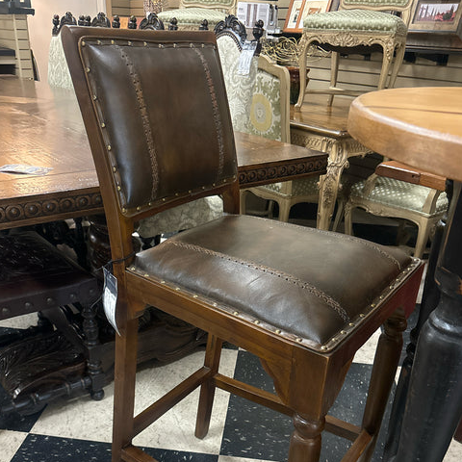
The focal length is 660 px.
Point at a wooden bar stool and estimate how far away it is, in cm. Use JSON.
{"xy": [231, 277], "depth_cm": 114.8}
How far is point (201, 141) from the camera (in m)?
1.318
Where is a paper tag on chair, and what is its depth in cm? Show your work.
Location: (110, 297)
Edge pixels: (106, 268), (117, 334)
Size in pixels = sqrt((117 - 106)**2 + (334 - 268)**2) = 67 px
Real size ~ 13.4 cm
Distance from the camera = focal length * real size / size in pixels = 660 * 13.4 / 67 = 132.0 cm
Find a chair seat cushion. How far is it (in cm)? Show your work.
Location: (276, 273)
Edge pixels: (136, 256), (388, 287)
Size in pixels = sqrt((388 - 136)**2 + (287 - 256)**2) = 254 px
Real size ~ 45.2 cm
Distance from the camera = focal length * real size / size in pixels = 660 * 45.2 / 254 = 117.4 cm
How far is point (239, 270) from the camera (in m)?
1.159
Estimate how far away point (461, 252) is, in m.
0.882
